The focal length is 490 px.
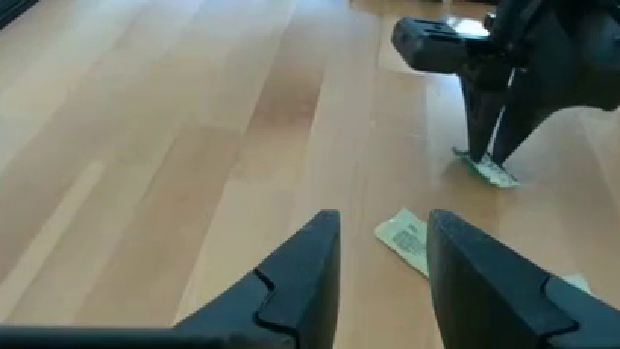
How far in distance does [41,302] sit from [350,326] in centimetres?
16.5

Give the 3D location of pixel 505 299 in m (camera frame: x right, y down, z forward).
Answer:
(0.026, 0.017, 0.066)

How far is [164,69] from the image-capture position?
1.385 ft

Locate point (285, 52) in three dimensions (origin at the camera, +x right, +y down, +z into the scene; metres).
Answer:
(-0.023, -0.116, 0.462)

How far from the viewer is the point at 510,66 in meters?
0.31

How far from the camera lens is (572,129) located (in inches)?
16.84

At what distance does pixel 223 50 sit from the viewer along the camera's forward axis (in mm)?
452

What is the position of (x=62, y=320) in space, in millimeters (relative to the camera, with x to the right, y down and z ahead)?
(-127, 75, 259)

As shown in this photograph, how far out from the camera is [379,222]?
0.33 meters

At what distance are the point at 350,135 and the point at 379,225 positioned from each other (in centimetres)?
9.0

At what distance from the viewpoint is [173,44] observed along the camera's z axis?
0.45 m

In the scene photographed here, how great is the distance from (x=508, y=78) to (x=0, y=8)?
0.44 m

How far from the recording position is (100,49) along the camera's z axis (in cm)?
43.2

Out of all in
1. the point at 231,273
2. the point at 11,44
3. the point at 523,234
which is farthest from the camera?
the point at 11,44

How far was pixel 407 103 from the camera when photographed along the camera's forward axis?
1.396 ft

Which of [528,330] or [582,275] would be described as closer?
[528,330]

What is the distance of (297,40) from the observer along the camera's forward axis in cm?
48.0

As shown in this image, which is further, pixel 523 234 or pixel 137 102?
pixel 137 102

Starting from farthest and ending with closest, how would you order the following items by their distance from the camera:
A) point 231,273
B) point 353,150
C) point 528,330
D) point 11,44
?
point 11,44
point 353,150
point 231,273
point 528,330

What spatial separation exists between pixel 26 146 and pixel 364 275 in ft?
0.81

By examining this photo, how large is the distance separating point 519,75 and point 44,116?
33.8 cm

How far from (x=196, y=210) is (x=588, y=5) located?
0.27 meters

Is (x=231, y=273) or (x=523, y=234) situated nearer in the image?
(x=231, y=273)
